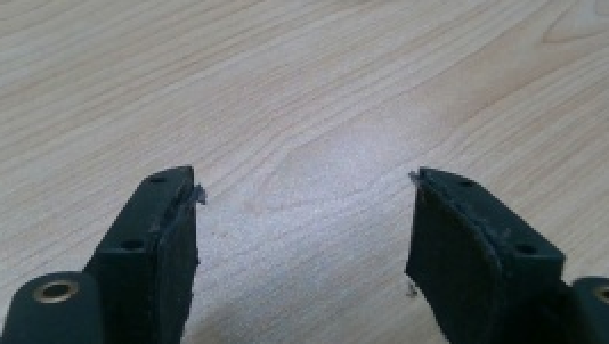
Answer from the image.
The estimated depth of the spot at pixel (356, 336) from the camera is 11.9 centimetres.
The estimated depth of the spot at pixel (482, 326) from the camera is 7.8 centimetres.
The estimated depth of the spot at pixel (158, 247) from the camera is 7.2 centimetres.
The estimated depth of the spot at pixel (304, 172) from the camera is 14.5 centimetres.
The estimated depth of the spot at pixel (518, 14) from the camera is 19.8 centimetres.
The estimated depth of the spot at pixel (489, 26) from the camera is 19.3 centimetres.
